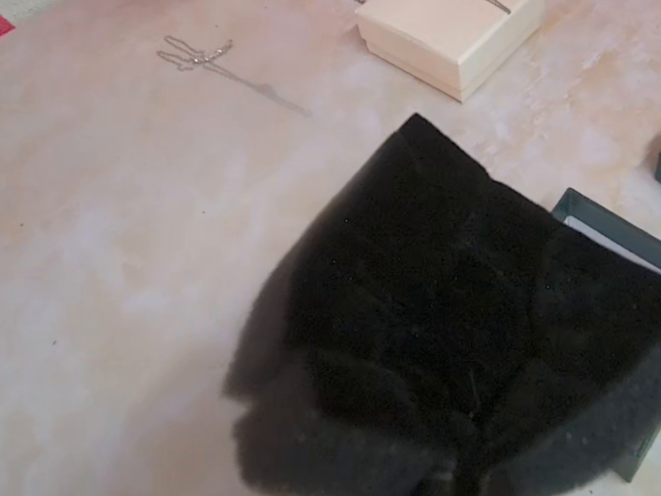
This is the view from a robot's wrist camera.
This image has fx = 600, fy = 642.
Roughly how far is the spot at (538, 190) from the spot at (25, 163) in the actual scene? 12.5 inches
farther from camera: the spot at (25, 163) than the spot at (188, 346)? Yep
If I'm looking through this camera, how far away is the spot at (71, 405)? 12.6 inches
